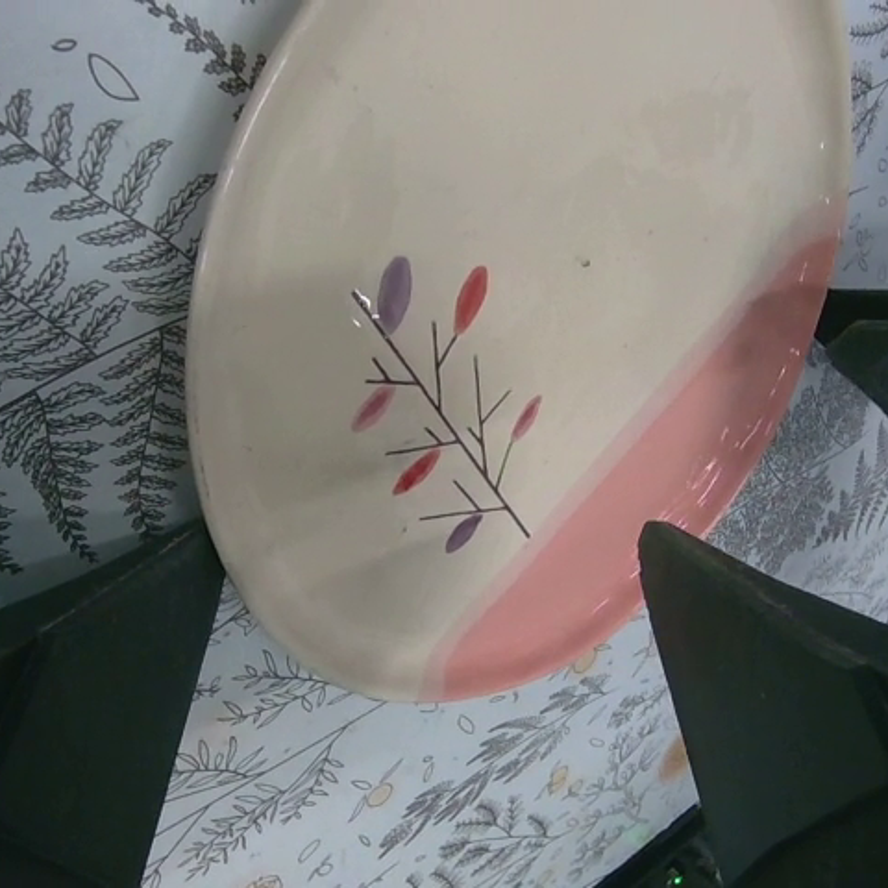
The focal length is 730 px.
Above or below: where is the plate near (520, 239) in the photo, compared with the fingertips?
Above
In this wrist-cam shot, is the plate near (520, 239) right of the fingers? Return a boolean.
True
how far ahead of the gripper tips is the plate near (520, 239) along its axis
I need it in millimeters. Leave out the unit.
57
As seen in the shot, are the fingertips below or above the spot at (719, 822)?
Above
